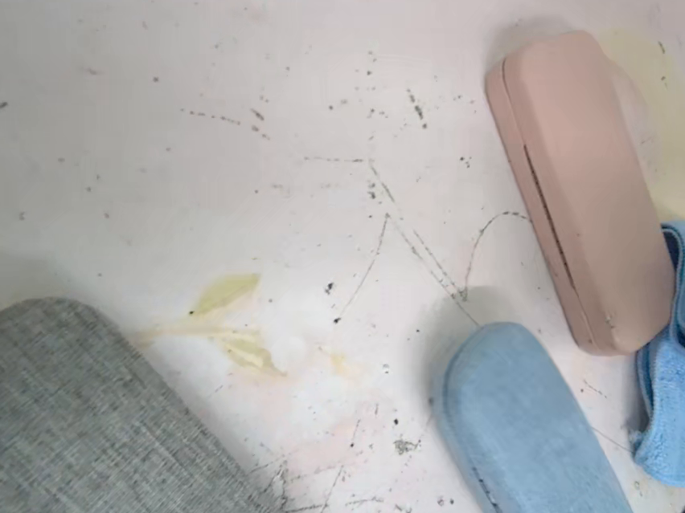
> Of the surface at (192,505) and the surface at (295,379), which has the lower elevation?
surface at (295,379)
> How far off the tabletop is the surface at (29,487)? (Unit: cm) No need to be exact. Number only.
4
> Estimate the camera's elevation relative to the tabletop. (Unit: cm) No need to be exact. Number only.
22
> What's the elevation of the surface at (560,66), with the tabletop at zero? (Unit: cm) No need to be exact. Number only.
3
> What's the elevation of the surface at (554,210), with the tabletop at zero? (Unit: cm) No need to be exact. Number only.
2
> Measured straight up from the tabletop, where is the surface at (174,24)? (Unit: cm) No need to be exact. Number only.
0
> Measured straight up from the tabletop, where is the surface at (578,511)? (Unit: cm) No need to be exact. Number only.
4
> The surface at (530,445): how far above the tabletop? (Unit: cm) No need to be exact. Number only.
4
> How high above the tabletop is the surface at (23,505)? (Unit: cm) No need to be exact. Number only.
4
